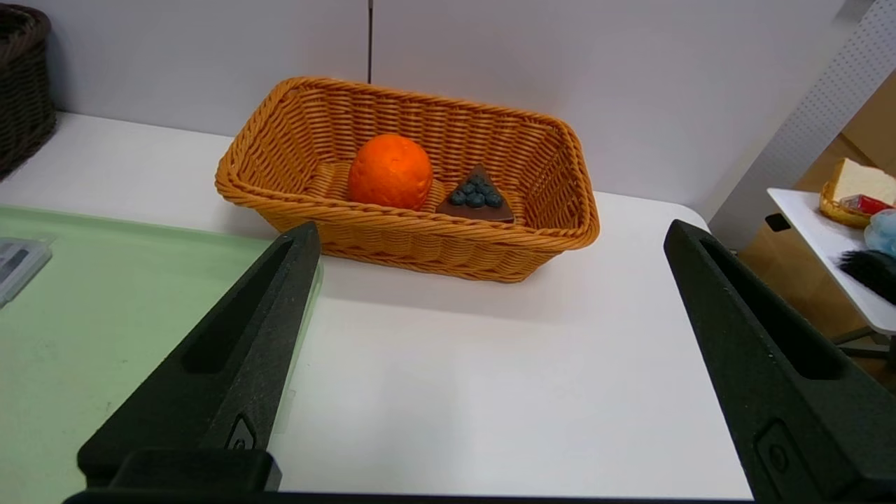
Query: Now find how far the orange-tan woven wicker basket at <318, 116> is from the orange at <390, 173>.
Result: The direct distance between the orange at <390, 173> and the orange-tan woven wicker basket at <318, 116> works out to 0.141 m.
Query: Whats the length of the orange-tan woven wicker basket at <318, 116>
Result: The longest measurement of the orange-tan woven wicker basket at <318, 116> is around 0.296 m.
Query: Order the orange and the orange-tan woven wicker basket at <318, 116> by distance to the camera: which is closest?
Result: Checking the orange against the orange-tan woven wicker basket at <318, 116>, the one with less depth is the orange.
